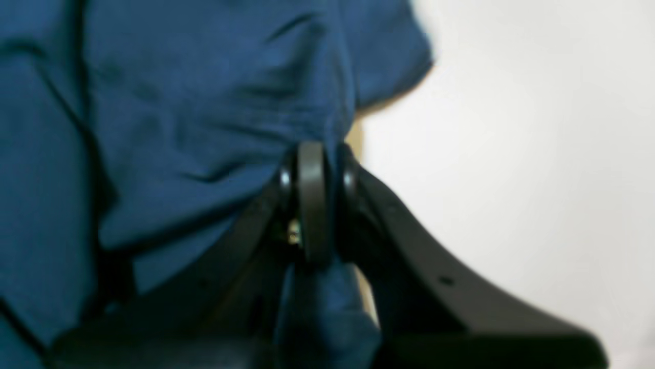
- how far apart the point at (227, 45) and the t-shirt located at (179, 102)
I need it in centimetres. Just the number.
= 4
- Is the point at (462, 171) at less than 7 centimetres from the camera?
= no
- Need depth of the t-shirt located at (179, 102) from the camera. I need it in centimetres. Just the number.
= 13
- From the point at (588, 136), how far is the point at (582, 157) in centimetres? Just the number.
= 1
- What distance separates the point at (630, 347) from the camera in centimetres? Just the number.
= 16
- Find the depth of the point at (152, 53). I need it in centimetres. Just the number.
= 14
